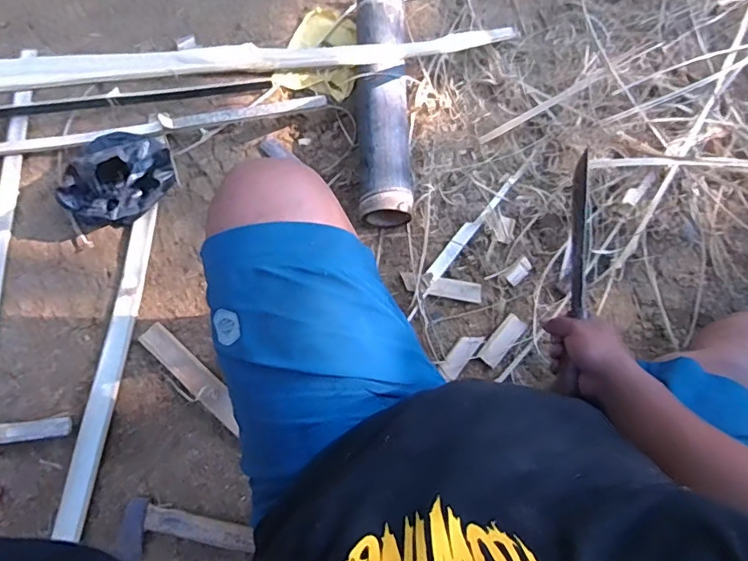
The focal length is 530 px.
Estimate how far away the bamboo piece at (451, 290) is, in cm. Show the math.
Endpoints: (430, 286), (481, 294)
Real span: about 9.3 cm
Apparent span = sqrt((481 - 430)^2 + (294 - 286)^2) = 52 px
Distance from the camera = focal length * real span / apparent span = 530 * 9.3 / 52 = 94.8 cm
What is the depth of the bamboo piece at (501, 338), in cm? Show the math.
Endpoints: (520, 319), (484, 362)
Real span: about 9.7 cm
Apparent span = sqrt((520 - 484)^2 + (362 - 319)^2) = 56 px
Distance from the camera = focal length * real span / apparent span = 530 * 9.7 / 56 = 91.8 cm
